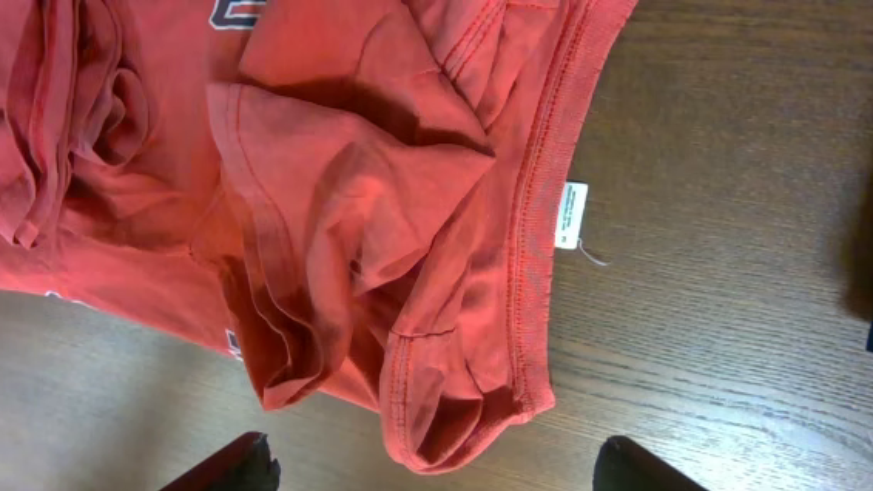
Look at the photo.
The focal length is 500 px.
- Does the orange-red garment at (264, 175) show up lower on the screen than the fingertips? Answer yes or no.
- no
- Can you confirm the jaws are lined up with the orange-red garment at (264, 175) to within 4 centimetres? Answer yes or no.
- no
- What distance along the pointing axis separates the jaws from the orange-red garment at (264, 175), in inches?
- 6.8 inches
